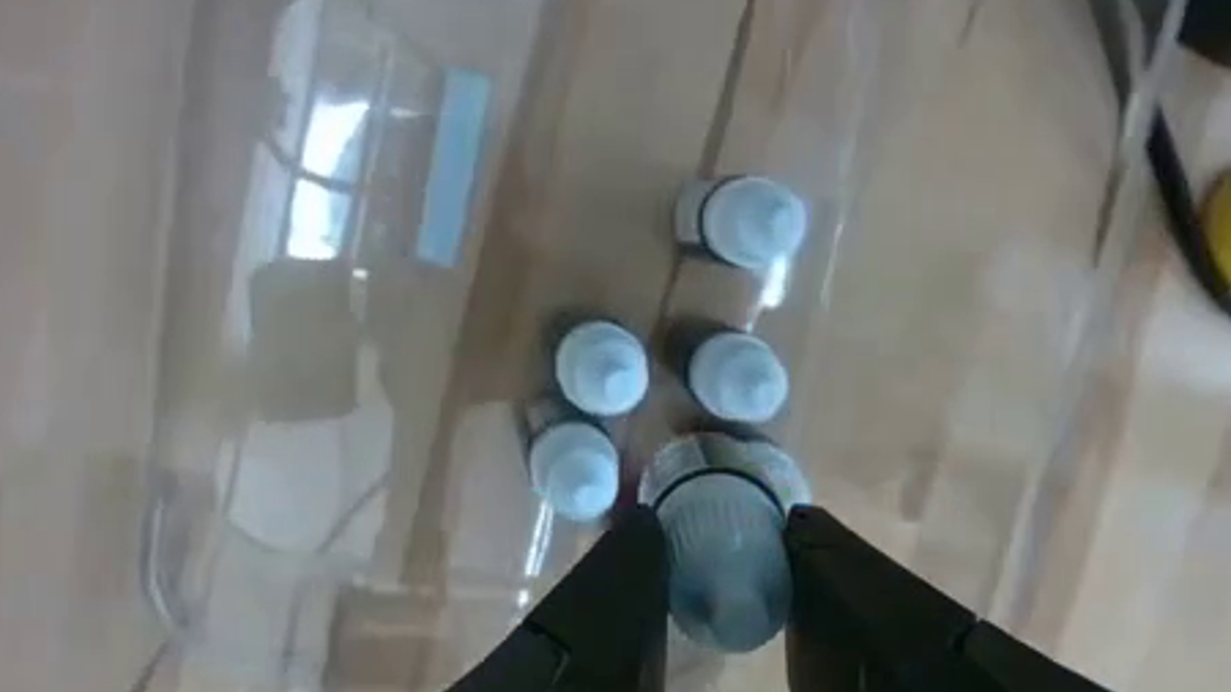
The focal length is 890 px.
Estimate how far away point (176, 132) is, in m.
0.180
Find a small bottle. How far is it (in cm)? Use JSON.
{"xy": [742, 217], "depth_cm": 17.1}
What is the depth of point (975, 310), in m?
0.230
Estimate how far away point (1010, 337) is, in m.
0.234
